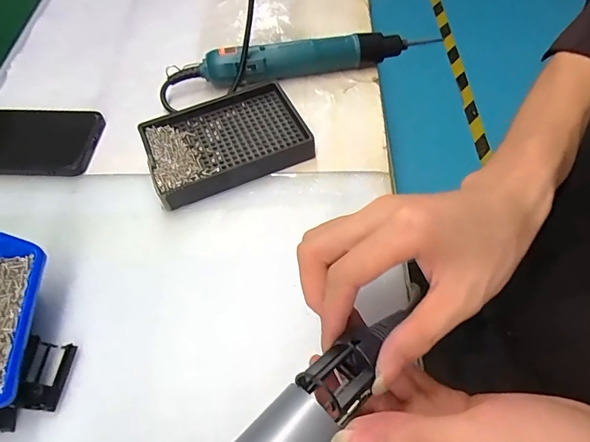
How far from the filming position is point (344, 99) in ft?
1.424

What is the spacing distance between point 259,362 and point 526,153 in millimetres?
222

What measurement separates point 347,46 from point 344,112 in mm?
71

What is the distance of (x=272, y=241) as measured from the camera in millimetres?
347

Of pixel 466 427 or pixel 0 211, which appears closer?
pixel 466 427

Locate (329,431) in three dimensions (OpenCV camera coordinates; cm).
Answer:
(1.7, 10.3, 20.9)

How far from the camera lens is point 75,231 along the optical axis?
13.80 inches

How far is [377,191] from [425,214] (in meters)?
0.158

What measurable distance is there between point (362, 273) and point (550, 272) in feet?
0.536

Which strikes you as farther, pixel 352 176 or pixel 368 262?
pixel 352 176

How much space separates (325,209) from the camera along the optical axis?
14.10 inches

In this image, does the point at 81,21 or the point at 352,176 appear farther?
the point at 81,21

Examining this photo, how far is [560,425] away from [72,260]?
1.087ft

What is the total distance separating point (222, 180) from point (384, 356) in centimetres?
20.7

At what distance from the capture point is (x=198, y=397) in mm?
285

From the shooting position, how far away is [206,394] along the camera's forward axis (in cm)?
28.7

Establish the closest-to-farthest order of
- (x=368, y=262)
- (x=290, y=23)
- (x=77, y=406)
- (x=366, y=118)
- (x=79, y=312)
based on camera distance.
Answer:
(x=368, y=262)
(x=77, y=406)
(x=79, y=312)
(x=366, y=118)
(x=290, y=23)

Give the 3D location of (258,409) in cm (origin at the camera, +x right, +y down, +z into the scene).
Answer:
(-2.4, 12.4, 28.3)

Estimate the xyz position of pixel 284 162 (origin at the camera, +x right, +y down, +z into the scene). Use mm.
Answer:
(-10, -51, 376)

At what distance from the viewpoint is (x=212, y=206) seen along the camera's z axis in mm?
366

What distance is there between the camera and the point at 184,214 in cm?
36.0

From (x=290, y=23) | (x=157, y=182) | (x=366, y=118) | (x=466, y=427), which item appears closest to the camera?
(x=466, y=427)

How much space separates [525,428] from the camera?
0.176 metres
